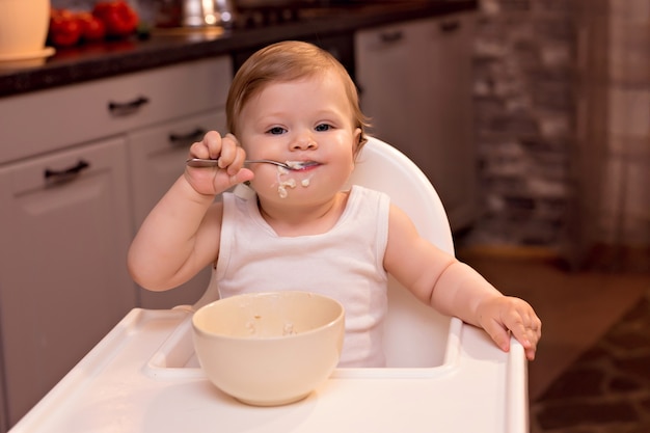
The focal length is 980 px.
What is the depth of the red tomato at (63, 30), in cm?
254.1
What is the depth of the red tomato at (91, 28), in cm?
266.6
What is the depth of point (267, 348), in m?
0.905
